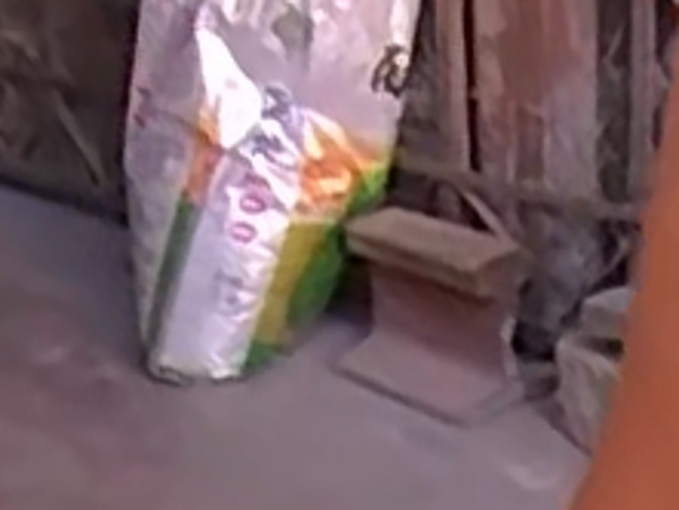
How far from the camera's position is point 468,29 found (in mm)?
1683

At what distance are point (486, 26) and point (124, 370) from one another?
49.0cm

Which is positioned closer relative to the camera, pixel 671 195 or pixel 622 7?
pixel 671 195

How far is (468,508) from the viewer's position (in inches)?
58.74

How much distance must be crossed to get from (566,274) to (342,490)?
290 mm

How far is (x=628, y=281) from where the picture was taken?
1551 mm

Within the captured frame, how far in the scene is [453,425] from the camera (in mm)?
1620

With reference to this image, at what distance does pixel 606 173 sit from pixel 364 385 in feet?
1.010

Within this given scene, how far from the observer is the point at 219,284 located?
170.4 centimetres

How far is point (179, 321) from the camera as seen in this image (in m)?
1.728

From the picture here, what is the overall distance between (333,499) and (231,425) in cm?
16.8

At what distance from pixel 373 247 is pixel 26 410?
1.377 ft

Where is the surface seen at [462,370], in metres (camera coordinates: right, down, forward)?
(0.112, 0.105, 1.669)

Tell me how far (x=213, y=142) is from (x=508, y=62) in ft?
0.915

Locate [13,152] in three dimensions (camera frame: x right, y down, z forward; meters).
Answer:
(-0.400, -0.126, 2.271)

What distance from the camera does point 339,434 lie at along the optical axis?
164.0cm

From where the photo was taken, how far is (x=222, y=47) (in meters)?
1.666

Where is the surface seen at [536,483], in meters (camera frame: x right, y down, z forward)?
(0.163, 0.190, 1.515)

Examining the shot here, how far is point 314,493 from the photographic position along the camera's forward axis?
5.048ft
